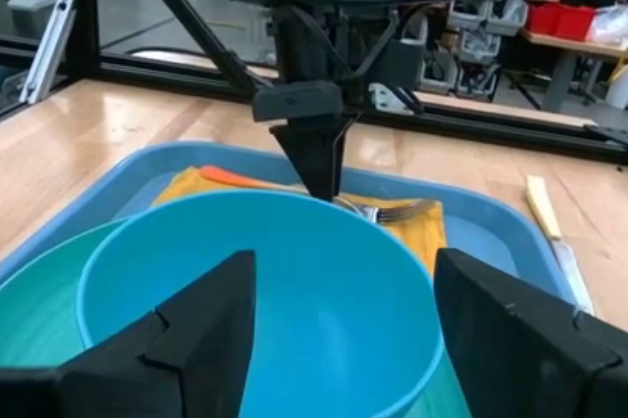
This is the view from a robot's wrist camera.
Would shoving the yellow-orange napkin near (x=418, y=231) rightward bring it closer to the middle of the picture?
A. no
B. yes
A

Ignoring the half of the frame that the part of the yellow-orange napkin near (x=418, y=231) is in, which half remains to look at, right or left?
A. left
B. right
A

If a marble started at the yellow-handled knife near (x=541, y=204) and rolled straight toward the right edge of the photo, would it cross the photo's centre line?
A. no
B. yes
A

